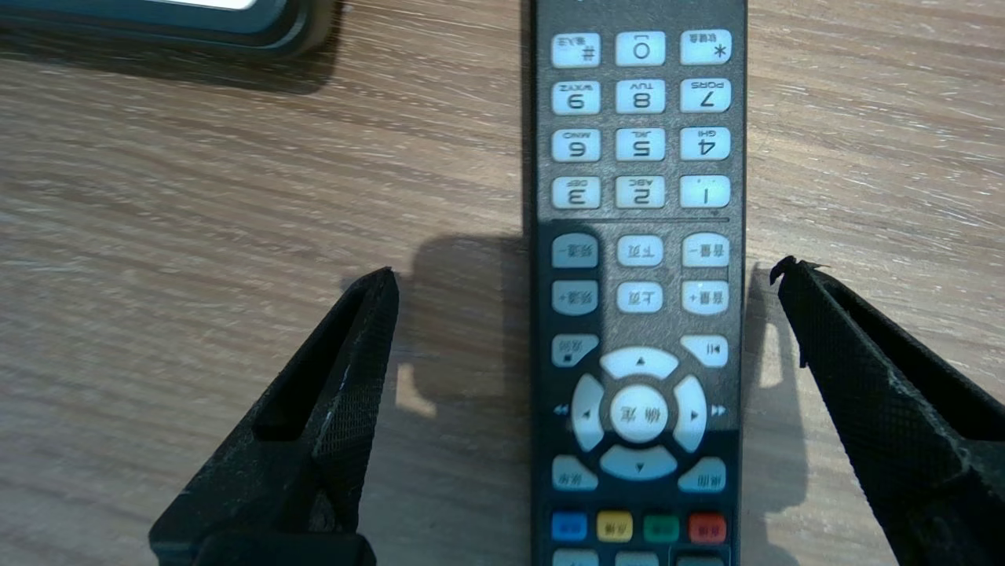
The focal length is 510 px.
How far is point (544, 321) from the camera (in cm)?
11.5
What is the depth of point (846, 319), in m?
0.089
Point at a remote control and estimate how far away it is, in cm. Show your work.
Pixel: (640, 60)
Edges: (532, 283), (743, 283)
Size in pixels = 743 - 532 = 211 px
Real size ≈ 4.6 cm
Depth = focal length · real size / size in pixels = 510 · 4.6 / 211 = 11.1 cm
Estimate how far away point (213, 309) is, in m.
0.139
